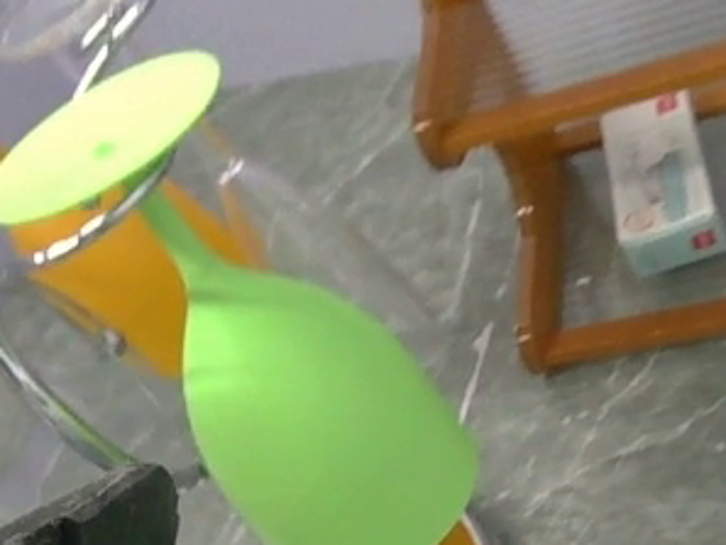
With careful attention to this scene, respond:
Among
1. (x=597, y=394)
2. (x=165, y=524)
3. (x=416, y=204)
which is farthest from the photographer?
(x=416, y=204)

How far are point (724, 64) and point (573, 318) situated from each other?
199 millimetres

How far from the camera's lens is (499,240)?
0.707 meters

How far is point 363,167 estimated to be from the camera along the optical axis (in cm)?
83.4

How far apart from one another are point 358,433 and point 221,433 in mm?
42

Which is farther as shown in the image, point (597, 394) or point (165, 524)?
point (597, 394)

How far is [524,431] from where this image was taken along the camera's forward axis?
0.601m

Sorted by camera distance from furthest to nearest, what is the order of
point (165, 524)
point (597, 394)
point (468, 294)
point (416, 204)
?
point (416, 204) > point (468, 294) > point (597, 394) > point (165, 524)

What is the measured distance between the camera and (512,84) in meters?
0.547

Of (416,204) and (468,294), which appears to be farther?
(416,204)

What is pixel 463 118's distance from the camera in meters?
0.538

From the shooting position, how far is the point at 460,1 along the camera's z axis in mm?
598

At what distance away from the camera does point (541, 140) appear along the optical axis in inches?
26.74

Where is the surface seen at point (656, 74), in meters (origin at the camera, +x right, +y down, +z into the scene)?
(0.138, -0.093, 0.492)

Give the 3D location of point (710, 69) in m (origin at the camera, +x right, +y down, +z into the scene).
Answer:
(0.159, -0.093, 0.476)

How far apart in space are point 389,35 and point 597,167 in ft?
0.906

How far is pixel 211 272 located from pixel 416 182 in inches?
18.79

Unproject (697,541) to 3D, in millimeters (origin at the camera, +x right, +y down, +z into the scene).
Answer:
(166, 133, 502)

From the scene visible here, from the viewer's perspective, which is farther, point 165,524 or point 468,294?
point 468,294

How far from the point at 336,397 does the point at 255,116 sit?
0.658 m

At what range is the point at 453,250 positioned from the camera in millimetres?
726

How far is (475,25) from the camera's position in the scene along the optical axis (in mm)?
595

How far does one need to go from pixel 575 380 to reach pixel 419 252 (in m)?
0.177
